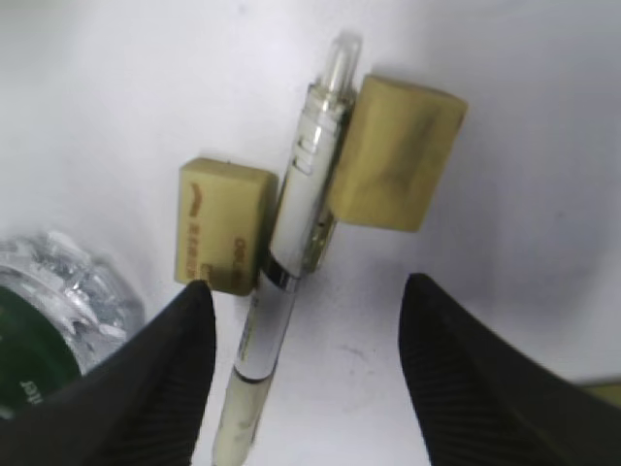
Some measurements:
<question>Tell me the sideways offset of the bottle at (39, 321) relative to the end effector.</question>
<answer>0.064m to the left.</answer>
